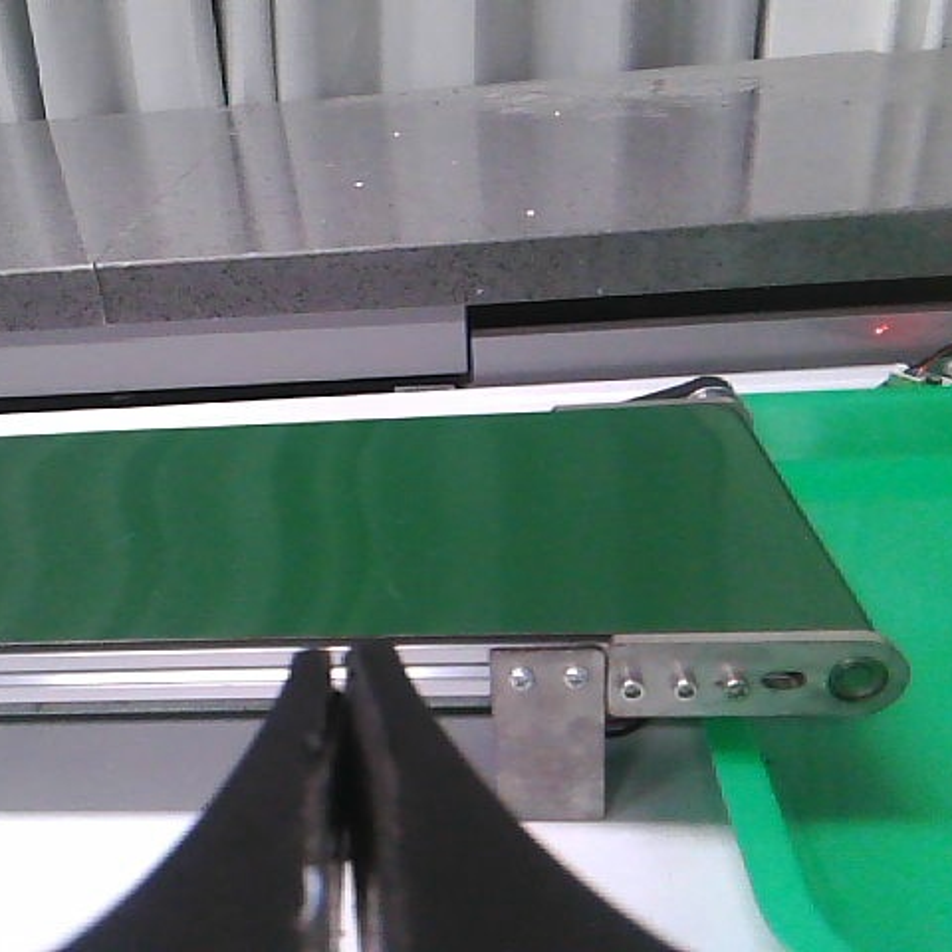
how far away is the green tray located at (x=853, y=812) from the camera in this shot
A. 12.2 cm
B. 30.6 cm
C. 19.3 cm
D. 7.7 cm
B
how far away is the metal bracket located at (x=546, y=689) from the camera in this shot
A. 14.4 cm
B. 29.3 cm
B
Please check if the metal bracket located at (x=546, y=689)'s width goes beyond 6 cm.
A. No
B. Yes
A
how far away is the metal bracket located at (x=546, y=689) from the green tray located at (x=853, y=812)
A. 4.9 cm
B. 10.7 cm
B
